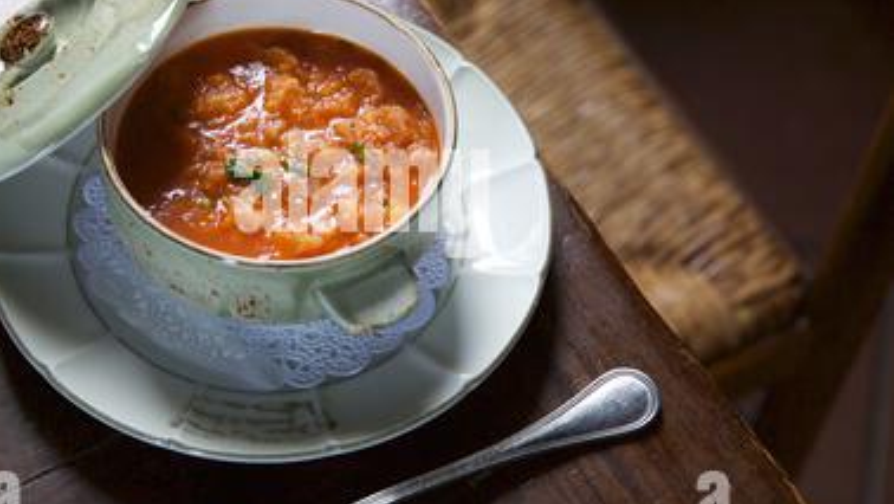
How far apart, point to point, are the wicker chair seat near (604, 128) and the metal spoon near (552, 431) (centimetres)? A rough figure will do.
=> It's about 36 cm.
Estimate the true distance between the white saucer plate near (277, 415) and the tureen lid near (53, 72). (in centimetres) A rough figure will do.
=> My estimate is 14 cm.
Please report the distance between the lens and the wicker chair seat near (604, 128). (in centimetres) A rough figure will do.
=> About 112 cm from the camera.
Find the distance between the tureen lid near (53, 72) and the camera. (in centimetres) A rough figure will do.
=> It's roughly 77 cm from the lens.
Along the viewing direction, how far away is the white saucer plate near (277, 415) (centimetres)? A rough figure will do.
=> Roughly 78 cm from the viewpoint.
